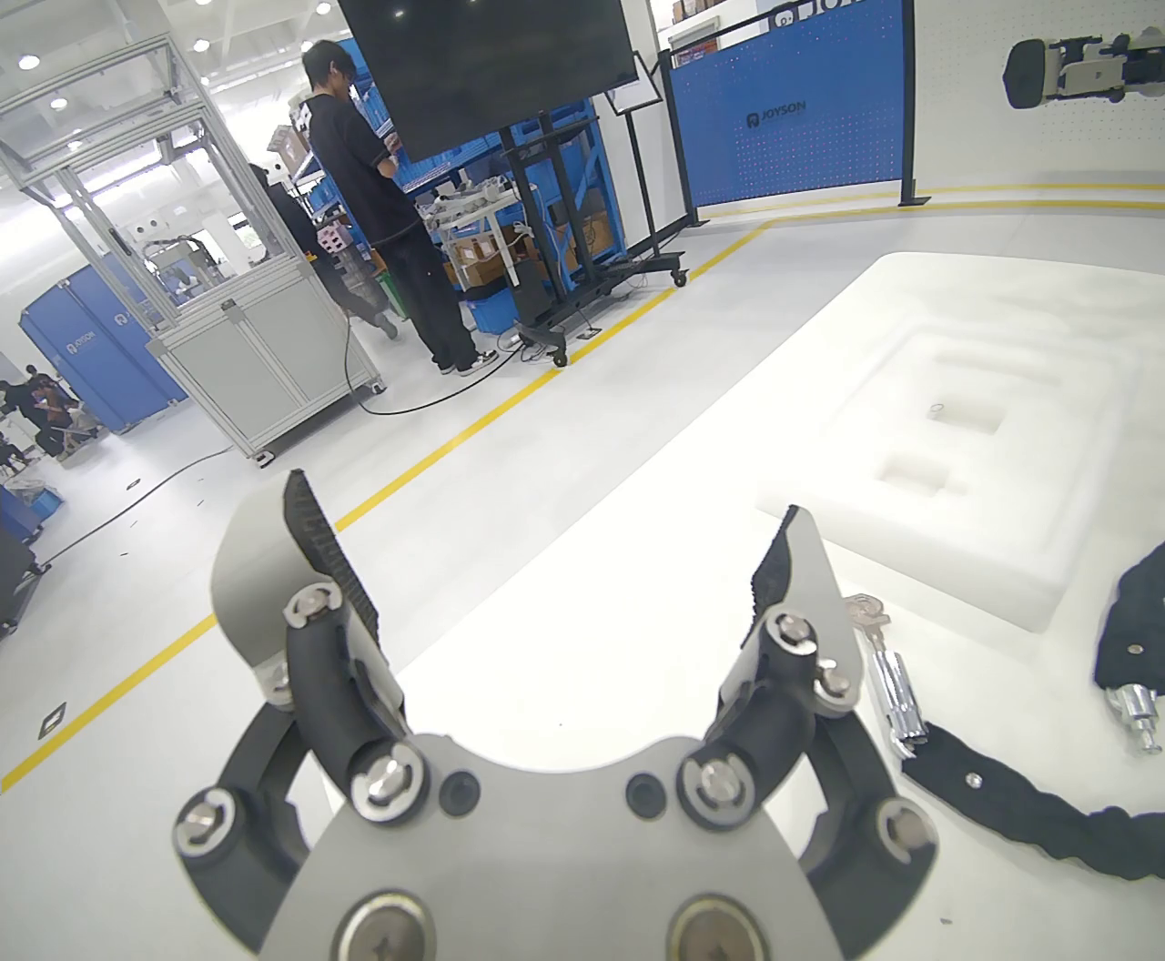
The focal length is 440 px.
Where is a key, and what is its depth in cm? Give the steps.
Location: (867, 612)
Endpoints: (857, 594), (884, 644)
Apparent size = √((884 - 857)² + (644 - 594)²) = 57 px
True size ≈ 3.5 cm
Depth = focal length · true size / apparent size = 440 · 3.5 / 57 = 27.0 cm
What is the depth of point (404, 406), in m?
2.562
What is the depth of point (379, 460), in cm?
209.9
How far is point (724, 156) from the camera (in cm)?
297.1
